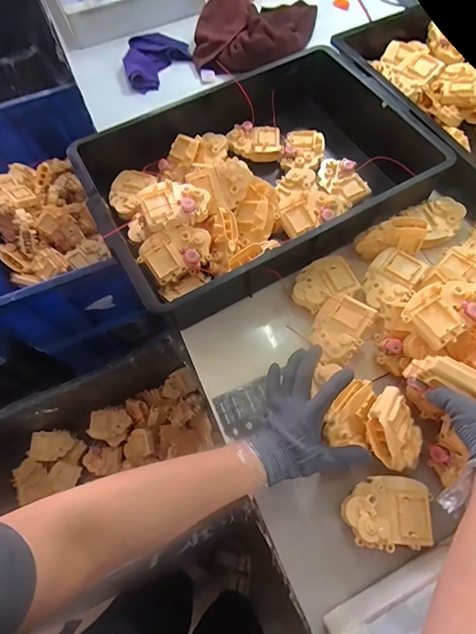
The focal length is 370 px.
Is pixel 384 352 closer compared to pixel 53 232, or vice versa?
pixel 384 352

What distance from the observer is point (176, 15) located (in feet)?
2.926

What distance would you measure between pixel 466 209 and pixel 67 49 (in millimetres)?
932

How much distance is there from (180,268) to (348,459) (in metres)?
0.323

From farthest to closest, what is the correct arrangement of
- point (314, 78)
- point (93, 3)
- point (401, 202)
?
point (93, 3)
point (314, 78)
point (401, 202)

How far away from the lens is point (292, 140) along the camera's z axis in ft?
2.174

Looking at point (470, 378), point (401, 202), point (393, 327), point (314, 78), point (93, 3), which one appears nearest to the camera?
point (470, 378)

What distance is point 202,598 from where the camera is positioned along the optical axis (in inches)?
38.86

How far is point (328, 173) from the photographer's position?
24.54 inches

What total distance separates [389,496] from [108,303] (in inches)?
26.57

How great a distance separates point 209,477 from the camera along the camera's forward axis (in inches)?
14.02

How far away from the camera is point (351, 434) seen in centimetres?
43.8

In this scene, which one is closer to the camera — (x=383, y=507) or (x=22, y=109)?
(x=383, y=507)

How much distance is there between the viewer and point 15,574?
236 millimetres

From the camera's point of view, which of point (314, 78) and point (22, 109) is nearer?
point (314, 78)

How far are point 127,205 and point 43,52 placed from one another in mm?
1270

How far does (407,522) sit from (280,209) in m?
0.429

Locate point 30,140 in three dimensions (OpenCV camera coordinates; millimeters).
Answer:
(-518, -439, 920)

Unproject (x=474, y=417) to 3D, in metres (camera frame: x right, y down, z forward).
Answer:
(0.207, 0.087, 0.323)

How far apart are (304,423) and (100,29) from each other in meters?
0.996

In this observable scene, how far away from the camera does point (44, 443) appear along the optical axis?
937 millimetres

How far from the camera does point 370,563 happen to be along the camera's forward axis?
1.368 ft

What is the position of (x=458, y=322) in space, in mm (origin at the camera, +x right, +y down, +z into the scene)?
(255, 6, 427)
